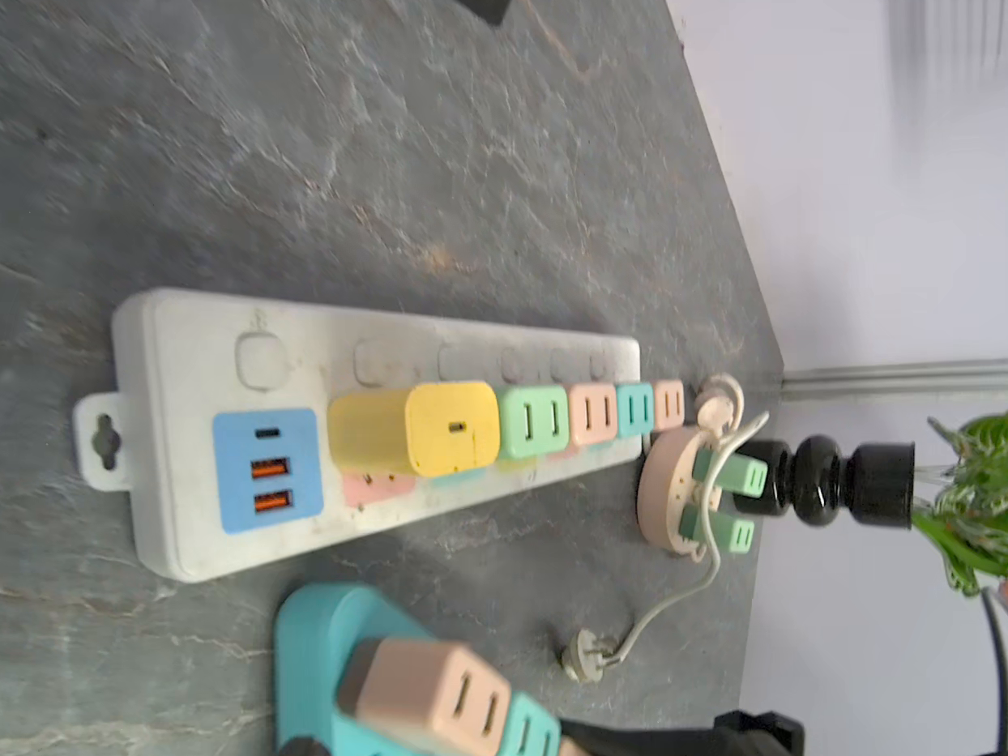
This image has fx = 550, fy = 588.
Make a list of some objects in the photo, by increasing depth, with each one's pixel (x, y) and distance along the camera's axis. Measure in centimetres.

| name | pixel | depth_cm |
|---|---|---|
| white power strip | [206, 382] | 15.7 |
| yellow plug adapter | [428, 430] | 16.9 |
| black vase | [875, 484] | 58.0 |

